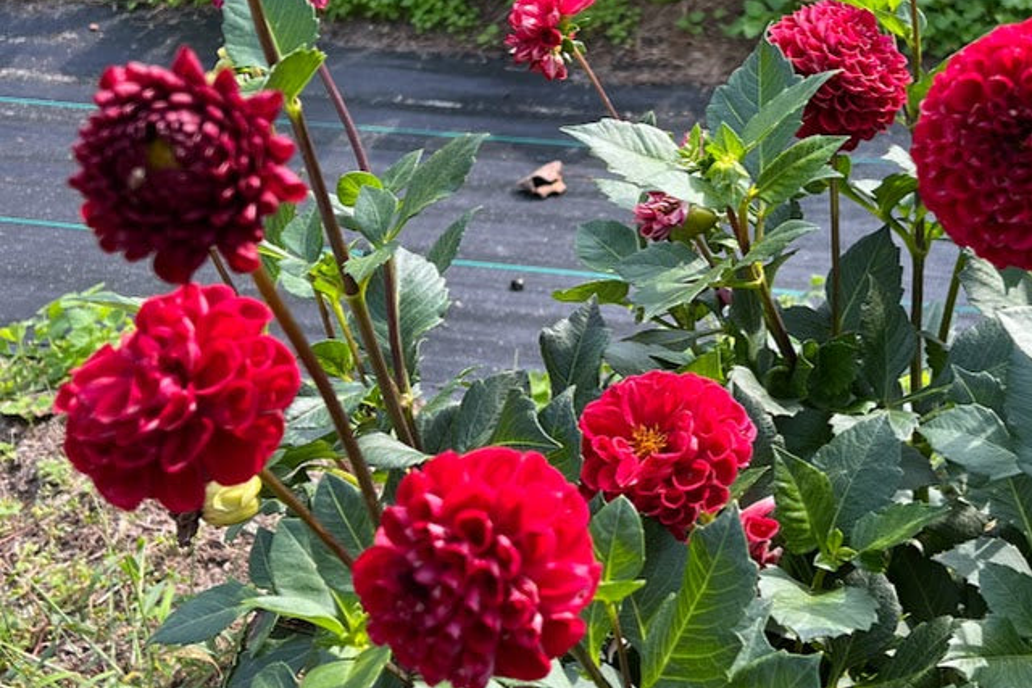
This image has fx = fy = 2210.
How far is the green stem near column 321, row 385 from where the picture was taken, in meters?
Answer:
Approx. 0.829 meters
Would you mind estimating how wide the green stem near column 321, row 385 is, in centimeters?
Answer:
Approx. 0.6 centimeters
